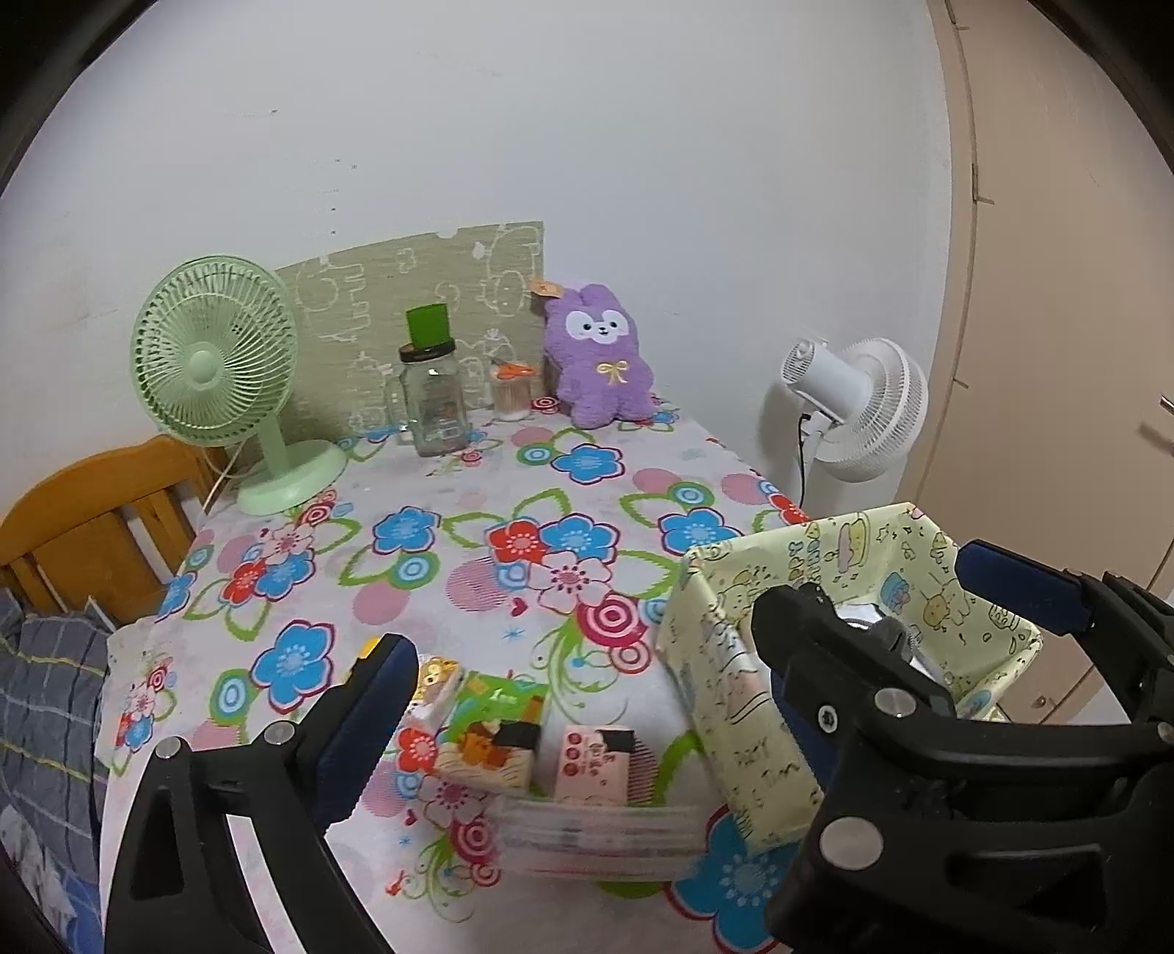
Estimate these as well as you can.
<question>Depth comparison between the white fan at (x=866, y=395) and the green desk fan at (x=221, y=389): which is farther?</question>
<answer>white fan</answer>
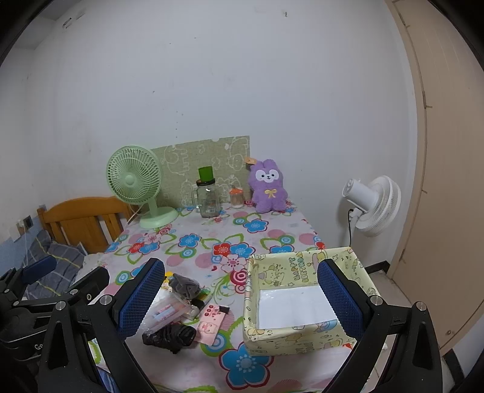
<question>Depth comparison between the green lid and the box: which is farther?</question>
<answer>green lid</answer>
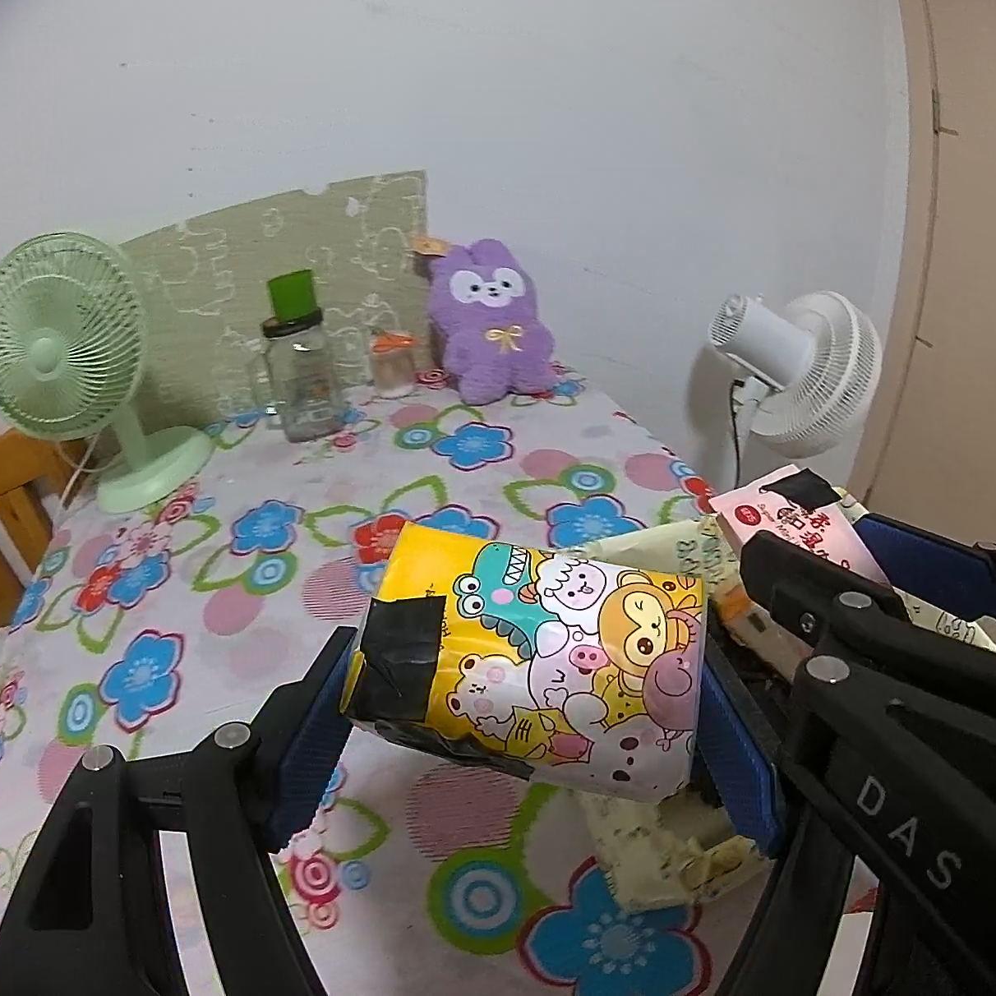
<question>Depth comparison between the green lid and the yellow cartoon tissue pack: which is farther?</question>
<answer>green lid</answer>
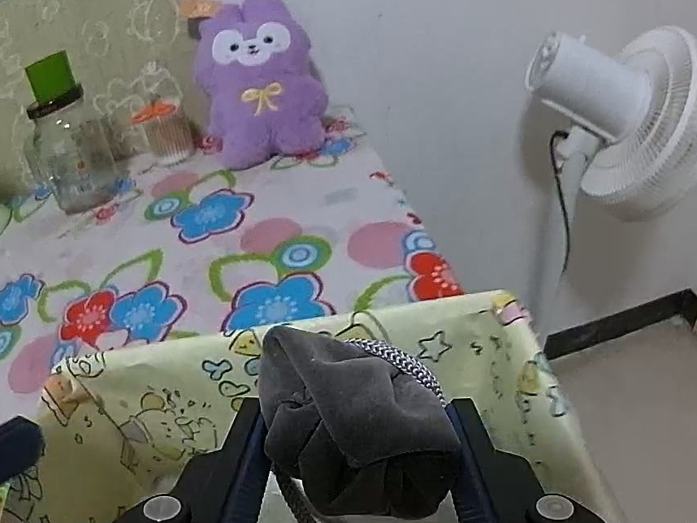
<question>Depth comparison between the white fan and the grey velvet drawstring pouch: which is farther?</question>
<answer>white fan</answer>
